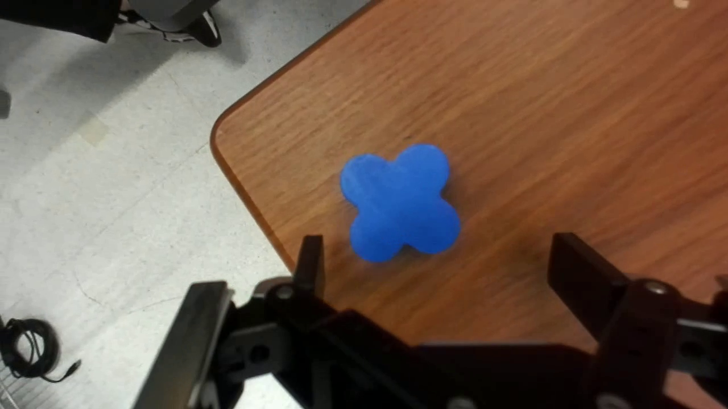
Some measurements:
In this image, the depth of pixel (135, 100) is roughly 0.945 m.
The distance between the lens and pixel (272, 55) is 0.913 m.
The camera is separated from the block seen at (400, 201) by 0.139 m.
